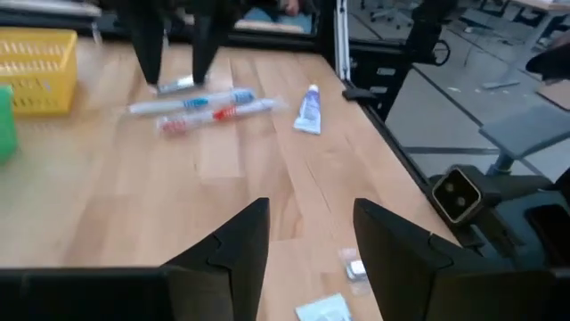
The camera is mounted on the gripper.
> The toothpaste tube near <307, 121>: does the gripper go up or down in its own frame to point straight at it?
down
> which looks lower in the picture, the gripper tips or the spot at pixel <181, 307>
the spot at pixel <181, 307>
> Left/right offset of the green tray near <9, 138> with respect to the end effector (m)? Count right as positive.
-0.269
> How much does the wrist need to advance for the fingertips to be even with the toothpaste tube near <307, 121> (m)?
0.288
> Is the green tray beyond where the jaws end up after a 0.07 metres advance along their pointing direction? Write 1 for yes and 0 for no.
1
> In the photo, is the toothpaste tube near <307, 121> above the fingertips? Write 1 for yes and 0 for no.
1
